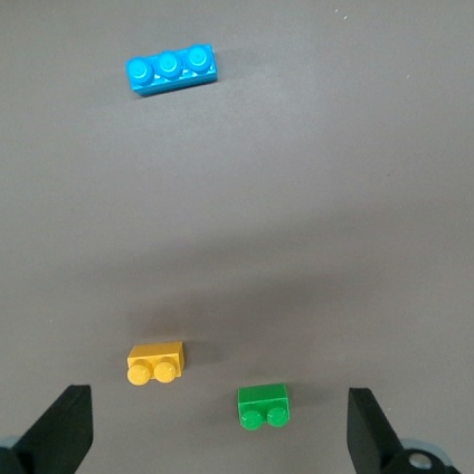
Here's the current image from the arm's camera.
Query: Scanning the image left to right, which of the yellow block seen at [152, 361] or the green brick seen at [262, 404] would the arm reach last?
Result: the green brick
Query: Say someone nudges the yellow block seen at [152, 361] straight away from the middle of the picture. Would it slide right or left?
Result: left
